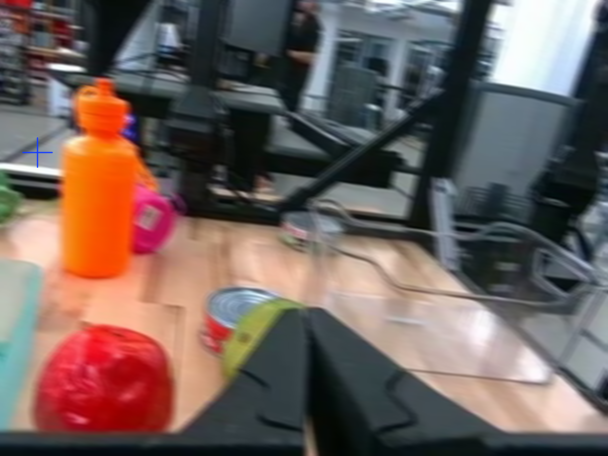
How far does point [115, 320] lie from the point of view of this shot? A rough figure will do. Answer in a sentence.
The image puts point [115, 320] at a depth of 43cm.
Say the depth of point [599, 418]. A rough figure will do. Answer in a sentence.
Seen from the camera, point [599, 418] lies at a depth of 44cm.
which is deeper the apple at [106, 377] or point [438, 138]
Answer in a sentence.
For the apple at [106, 377] versus point [438, 138], the deeper object is point [438, 138].
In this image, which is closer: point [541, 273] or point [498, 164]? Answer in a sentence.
Between point [541, 273] and point [498, 164], the one more in the foreground is point [541, 273].
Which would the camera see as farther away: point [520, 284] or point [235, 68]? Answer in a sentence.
Given point [520, 284] and point [235, 68], the farther one from the lens is point [235, 68].
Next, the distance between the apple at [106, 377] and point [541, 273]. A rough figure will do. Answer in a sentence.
The direct distance between the apple at [106, 377] and point [541, 273] works out to 49cm.
